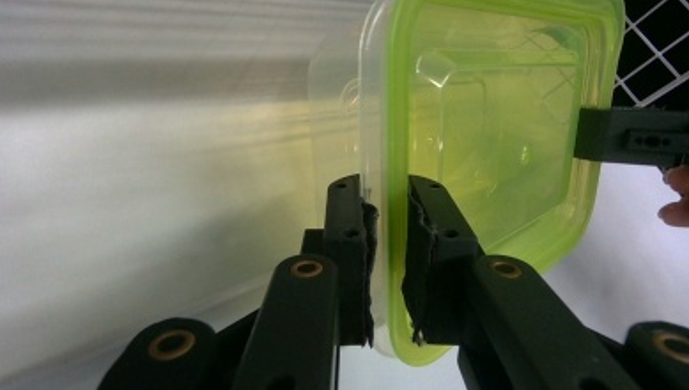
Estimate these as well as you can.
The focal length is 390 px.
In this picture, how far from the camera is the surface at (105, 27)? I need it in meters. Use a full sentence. In camera coordinates, the surface at (105, 27) has a depth of 0.147 meters.
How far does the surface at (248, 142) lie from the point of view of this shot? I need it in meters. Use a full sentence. From the viewpoint of this photo, the surface at (248, 142) is 0.152 meters away.
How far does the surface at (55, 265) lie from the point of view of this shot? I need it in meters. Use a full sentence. In camera coordinates, the surface at (55, 265) has a depth of 0.104 meters.
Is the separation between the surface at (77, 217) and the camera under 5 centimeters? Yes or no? no
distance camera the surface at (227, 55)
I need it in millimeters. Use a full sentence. From the lens, the surface at (227, 55) is about 169 millimeters away.
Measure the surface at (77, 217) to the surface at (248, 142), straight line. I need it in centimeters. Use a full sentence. The distance of the surface at (77, 217) from the surface at (248, 142) is about 6.3 centimeters.
